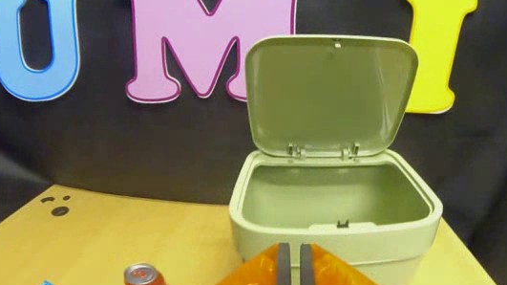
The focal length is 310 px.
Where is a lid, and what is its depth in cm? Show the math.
Position in the image: (327, 81)
Opposite edges: (247, 96), (409, 96)
Size in pixels = 409 - 247 = 162 px
True size ~ 18.8 cm
Depth = focal length * true size / size in pixels = 310 * 18.8 / 162 = 36.0 cm
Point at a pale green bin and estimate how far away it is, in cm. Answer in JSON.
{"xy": [331, 191], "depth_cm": 41.2}
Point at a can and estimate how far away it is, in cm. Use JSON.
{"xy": [144, 280], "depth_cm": 32.9}
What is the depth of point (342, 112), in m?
0.36
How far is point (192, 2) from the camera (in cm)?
48.3
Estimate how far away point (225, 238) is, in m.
0.59
